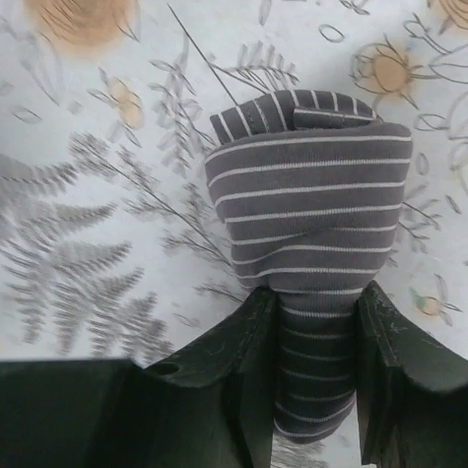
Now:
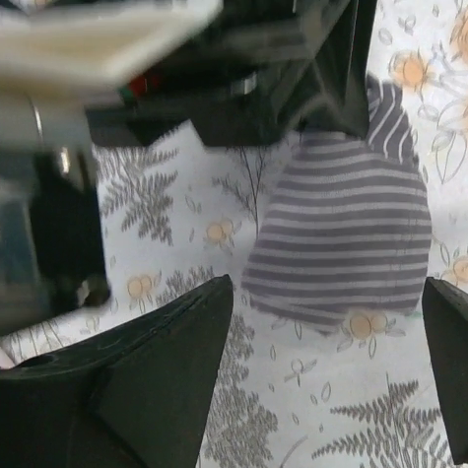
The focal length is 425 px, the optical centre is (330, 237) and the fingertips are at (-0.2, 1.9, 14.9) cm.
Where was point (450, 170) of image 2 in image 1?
out of view
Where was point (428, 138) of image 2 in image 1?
[441, 157]
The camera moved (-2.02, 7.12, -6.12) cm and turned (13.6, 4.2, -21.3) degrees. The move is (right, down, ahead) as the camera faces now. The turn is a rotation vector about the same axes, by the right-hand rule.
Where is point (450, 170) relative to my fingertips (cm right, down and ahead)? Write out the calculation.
Same point in image 1: out of view, so can't triangulate
Depth by eye ≈ 21.3 cm
Right of the camera = (x - centre x) * depth / focal length = (450 - 330) * 21.3 / 425 = 6.0 cm
Down from the camera = (y - centre y) * depth / focal length = (170 - 237) * 21.3 / 425 = -3.4 cm
From the fingertips = (right, down, depth) - fingertips = (6.0, -3.4, 21.3) - (-0.2, 1.9, 14.9) = (6.2, -5.3, 6.4) cm
Between the fingers? no
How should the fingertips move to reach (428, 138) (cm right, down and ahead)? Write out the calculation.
Same point in image 1: (441, 157)
Lens distortion: small
Corrected for the turn = (441, 157) rotated by (-13.6, -4.2, 21.3) degrees = (411, 296)
Disparity in y = 296 - 138 = 158 px
Pixels from centre = 296 - 237 = 59 px
Depth = (focal length * move down - pixels from centre * move ahead) / disparity = (425 * 7.12 - 59 * (-6.12)) / 158 = (3026 - (-361.08)) / 158 = 3387.08 / 158 = 21.4 cm
Right of the camera = (x - centre x) * depth / focal length = (428 - 330) * 21.4 / 425 = 4.9 cm
Down from the camera = (y - centre y) * depth / focal length = (138 - 237) * 21.4 / 425 = -5.0 cm
From the fingertips = (right, down, depth) - fingertips = (4.9, -5.0, 21.4) - (-0.2, 1.9, 14.9) = (5.1, -6.9, 6.5) cm
Between the fingers? no
